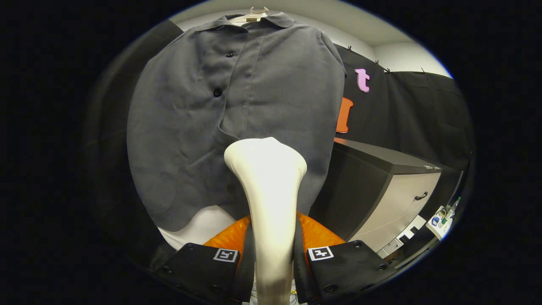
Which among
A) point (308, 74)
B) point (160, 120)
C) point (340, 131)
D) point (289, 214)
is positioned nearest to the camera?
point (289, 214)

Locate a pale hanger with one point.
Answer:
[252, 14]

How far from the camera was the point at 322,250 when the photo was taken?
2.51 inches

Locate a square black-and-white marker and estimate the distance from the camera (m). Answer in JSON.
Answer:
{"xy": [320, 253], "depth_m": 0.060}

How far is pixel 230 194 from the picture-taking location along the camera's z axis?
24.2cm

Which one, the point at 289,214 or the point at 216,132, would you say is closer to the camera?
the point at 289,214

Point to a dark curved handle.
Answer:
(422, 197)

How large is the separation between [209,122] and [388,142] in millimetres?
1481

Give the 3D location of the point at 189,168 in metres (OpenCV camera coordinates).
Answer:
(-0.151, 0.021, 0.212)

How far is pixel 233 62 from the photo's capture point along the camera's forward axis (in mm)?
182

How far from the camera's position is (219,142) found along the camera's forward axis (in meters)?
0.209

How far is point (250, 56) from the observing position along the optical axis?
0.186 m

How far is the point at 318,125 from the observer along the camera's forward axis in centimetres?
22.7

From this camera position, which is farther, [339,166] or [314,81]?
[339,166]

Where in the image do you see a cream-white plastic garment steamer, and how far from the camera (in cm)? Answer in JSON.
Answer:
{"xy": [269, 190], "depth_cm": 11.8}

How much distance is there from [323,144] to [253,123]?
129mm

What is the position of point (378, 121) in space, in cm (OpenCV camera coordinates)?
(99.2, -39.8, 100.4)

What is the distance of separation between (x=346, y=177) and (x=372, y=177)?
0.066m

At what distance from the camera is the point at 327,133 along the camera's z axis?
0.227 meters

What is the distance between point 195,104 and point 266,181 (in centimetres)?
19.2

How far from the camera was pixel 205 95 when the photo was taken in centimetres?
19.1
